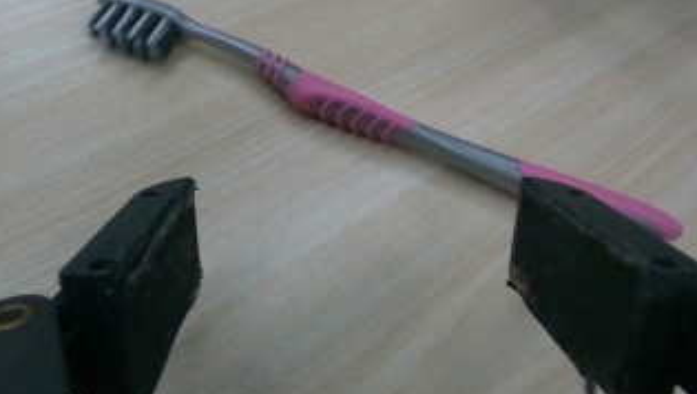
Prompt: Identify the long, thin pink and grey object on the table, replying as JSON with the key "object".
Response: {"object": "toothbrush"}

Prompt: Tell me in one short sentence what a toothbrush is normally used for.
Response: It is normally used for cleaning teeth.

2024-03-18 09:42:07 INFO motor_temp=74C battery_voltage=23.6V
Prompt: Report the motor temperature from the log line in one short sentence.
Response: The motor temperature is 74 °C.

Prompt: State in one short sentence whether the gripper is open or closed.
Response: The gripper is open.

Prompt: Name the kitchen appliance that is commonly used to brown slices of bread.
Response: A toaster

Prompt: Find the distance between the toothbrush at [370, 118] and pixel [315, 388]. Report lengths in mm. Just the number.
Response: 75

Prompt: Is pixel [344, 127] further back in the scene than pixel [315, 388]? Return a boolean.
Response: true

